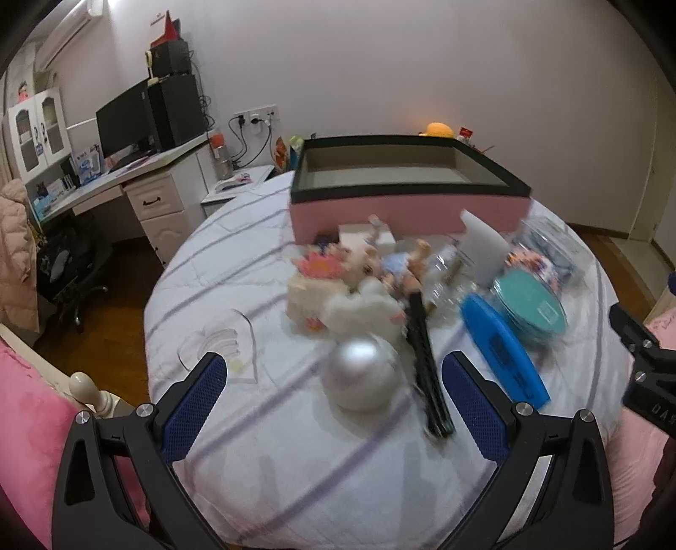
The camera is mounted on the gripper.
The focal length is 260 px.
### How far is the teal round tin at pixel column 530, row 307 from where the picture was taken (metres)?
I'd say 0.15 metres.

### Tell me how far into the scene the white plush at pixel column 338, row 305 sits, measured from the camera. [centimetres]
15 centimetres from the camera.

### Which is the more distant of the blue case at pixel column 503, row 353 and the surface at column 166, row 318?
The surface at column 166, row 318 is deeper.

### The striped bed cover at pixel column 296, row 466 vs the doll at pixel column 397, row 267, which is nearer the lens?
Closer: the striped bed cover

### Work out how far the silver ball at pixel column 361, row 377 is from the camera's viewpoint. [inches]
Roughly 5 inches from the viewpoint.

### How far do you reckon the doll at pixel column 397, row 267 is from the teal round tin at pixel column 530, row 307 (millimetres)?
Close to 109 millimetres.

